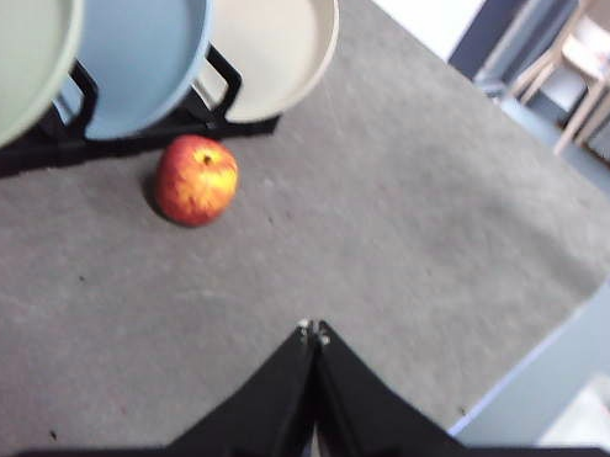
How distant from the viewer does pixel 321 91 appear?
79.0 centimetres

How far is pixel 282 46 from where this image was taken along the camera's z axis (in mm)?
614

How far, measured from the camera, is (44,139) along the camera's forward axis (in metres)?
0.49

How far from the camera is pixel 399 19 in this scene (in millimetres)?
1467

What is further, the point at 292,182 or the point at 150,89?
the point at 292,182

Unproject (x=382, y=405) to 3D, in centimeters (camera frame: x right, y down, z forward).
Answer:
(1.2, 2.9, 9.0)

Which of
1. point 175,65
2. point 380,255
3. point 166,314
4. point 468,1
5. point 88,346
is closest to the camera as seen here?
point 88,346

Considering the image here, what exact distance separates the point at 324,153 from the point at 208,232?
8.85 inches

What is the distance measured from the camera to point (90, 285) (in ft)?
1.39

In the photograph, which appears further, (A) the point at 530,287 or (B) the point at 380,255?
(A) the point at 530,287

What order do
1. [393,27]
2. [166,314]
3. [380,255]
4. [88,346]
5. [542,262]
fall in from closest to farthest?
[88,346] < [166,314] < [380,255] < [542,262] < [393,27]

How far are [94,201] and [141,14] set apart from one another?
0.585ft

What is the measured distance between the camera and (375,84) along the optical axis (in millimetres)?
882

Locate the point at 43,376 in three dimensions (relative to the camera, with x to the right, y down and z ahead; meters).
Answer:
(-0.168, 0.095, 0.365)

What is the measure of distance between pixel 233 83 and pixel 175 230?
6.94 inches

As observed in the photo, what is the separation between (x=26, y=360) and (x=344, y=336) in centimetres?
24.7

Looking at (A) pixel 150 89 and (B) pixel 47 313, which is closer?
(B) pixel 47 313

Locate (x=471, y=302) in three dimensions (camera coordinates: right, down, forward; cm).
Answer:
(17.8, 7.9, 59.6)

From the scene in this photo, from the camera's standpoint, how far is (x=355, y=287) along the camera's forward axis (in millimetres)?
539

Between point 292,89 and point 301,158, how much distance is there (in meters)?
0.09

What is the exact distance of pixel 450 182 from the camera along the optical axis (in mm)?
761

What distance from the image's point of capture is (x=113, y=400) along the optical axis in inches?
14.60

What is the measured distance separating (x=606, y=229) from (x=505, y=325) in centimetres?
37.9
